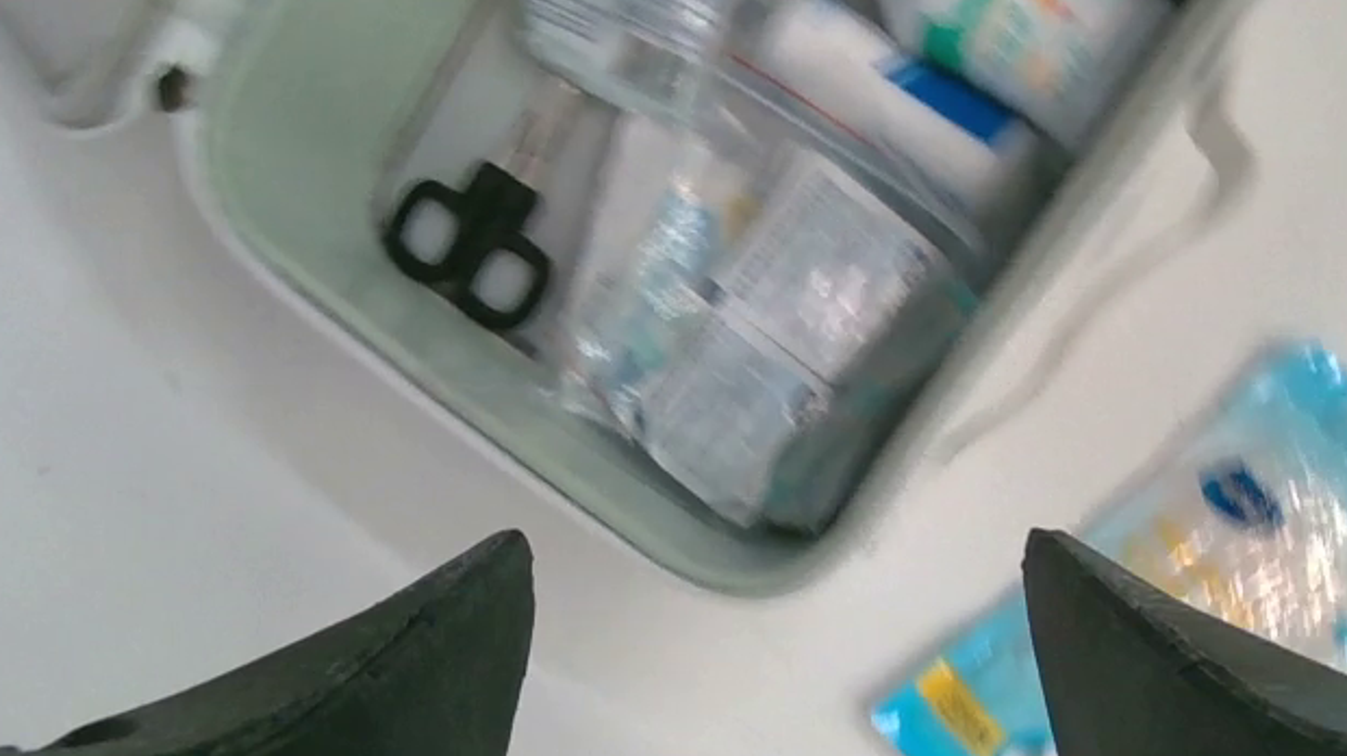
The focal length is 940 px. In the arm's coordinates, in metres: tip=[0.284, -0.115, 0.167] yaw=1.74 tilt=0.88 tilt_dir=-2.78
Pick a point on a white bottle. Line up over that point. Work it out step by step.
White bottle: pixel (1011, 7)
Spot straight below the gripper: (854, 509)
Error right in the image ≈ 0.036 m
Error up in the image ≈ 0.129 m
Image right, in the arm's axes = (cos(yaw), sin(yaw)) = (cos(1.74), sin(1.74)) = (-0.168, 0.986)
Image up, in the arm's axes = (-sin(yaw), cos(yaw)) = (-0.986, -0.168)
Move = error right × image right + error up × image up = 0.036 × (-0.168, 0.986) + 0.129 × (-0.986, -0.168) = (-0.133, 0.014) m
New position = tip + move = (0.284, -0.115) + (-0.133, 0.014) = (0.151, -0.101) m
Length of the move = √((-0.133)² + 0.014²) = 0.134 m
Lined up before moving (within 0.02 m)? 0.134 ≥ 0.02, so no
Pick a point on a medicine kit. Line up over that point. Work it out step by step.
Medicine kit: pixel (416, 61)
Spot straight below the gripper: (854, 509)
Error right in the image ≈ -0.156 m
Error up in the image ≈ 0.140 m
Image right, in the arm's axes = (cos(yaw), sin(yaw)) = (cos(1.74), sin(1.74)) = (-0.168, 0.986)
Image up, in the arm's axes = (-sin(yaw), cos(yaw)) = (-0.986, -0.168)
Move = error right × image right + error up × image up = -0.156 × (-0.168, 0.986) + 0.140 × (-0.986, -0.168) = (-0.112, -0.177) m
New position = tip + move = (0.284, -0.115) + (-0.112, -0.177) = (0.172, -0.292) m
Length of the move = √((-0.112)² + (-0.177)²) = 0.209 m
Lined up before moving (within 0.02 m)? 0.209 ≥ 0.02, so no
